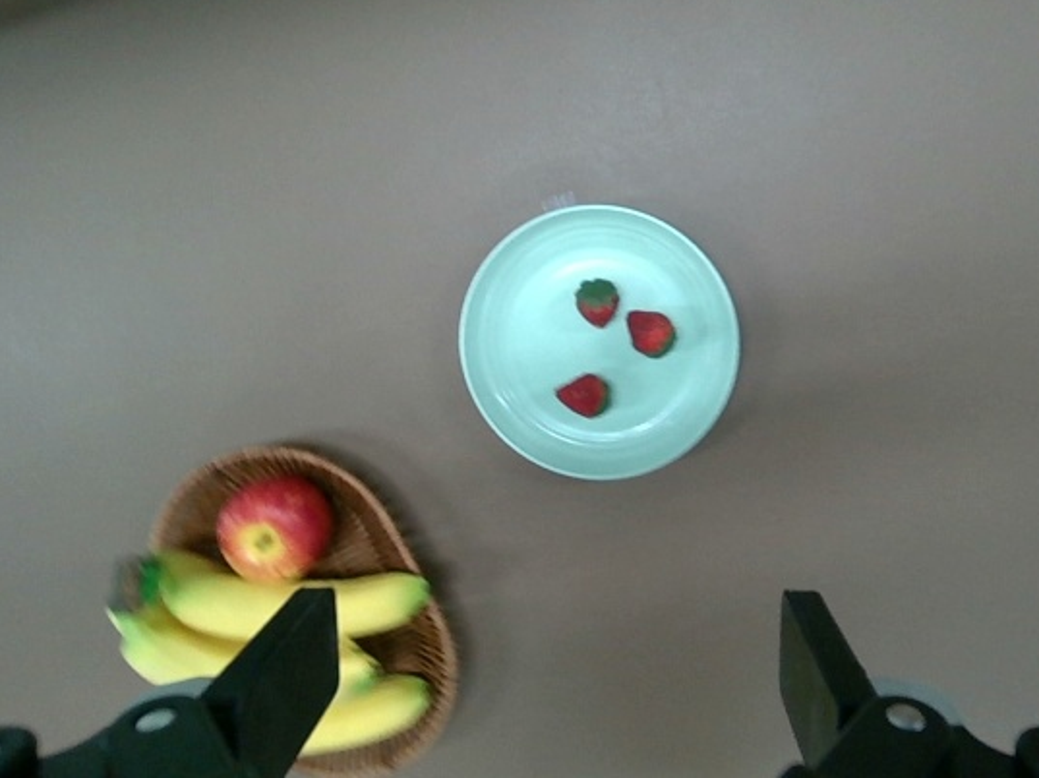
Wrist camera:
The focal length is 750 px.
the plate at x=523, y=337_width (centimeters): 19.7
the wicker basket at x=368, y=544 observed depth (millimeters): 574
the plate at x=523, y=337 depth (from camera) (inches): 21.6
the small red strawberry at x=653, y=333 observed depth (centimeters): 52.3
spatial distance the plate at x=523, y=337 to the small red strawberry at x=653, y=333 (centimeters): 9.6
